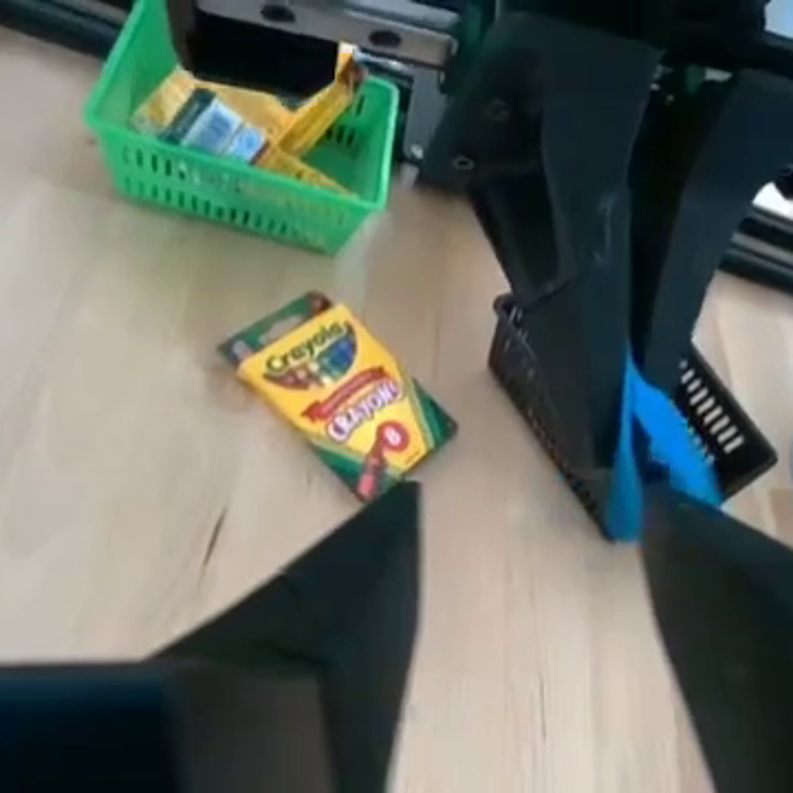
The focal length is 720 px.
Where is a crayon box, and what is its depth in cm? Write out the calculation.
Pixel: (340, 395)
Edge pixels: (267, 315), (415, 465)
Span in the image = sqrt((415 - 267)^2 + (465 - 315)^2) = 211 px
Real span: about 11.6 cm
Depth = focal length * real span / span in the image = 720 * 11.6 / 211 = 39.6 cm
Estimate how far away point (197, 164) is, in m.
0.365
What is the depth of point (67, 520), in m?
0.303
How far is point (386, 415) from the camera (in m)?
0.377
